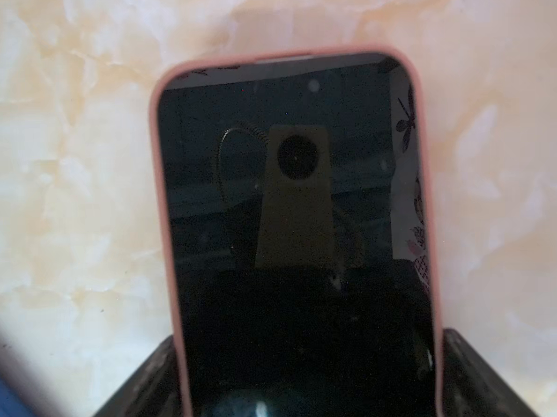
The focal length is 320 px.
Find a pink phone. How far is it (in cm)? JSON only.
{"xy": [289, 194], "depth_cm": 9.1}
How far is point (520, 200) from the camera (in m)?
0.096
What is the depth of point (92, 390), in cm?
11.1
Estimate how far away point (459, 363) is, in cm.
8.1
